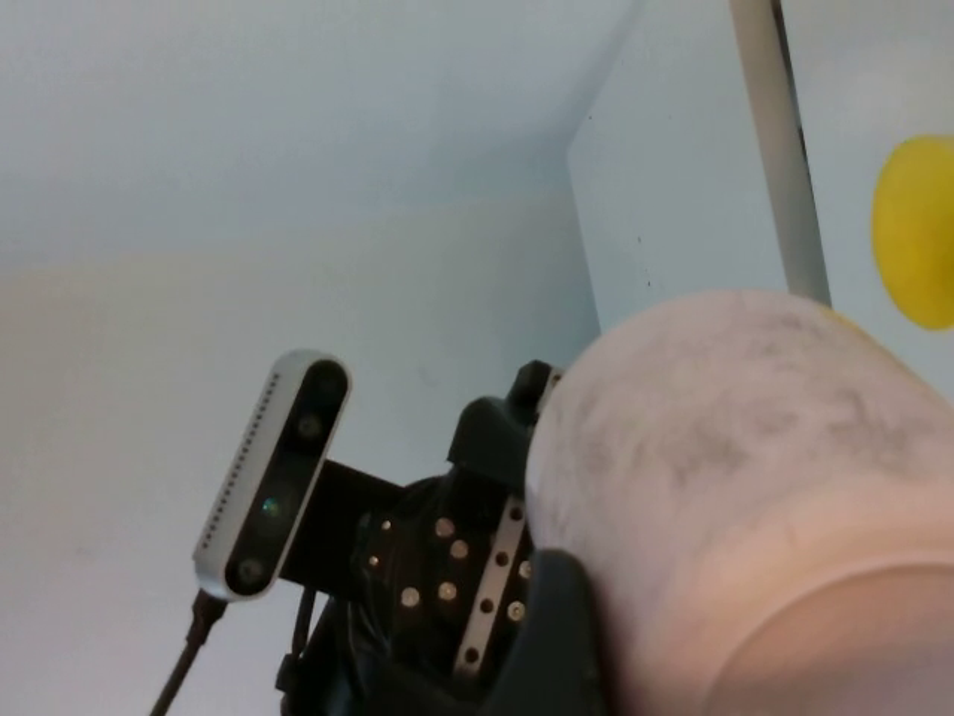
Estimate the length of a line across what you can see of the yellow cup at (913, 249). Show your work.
Physical span ≈ 7.4 cm
Opposite edges: (913, 139), (913, 321)
Apparent span = 321 - 139 = 182 px
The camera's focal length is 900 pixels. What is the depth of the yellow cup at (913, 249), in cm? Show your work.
Depth = focal length * physical span / apparent span = 900 * 7.4 / 182 = 36.6 cm
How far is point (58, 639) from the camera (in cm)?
128.1
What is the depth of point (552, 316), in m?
1.45
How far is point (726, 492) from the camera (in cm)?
9.6
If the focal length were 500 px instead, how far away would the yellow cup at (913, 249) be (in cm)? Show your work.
Depth = focal length * physical span / apparent span = 500 * 7.4 / 182 = 20.3 cm
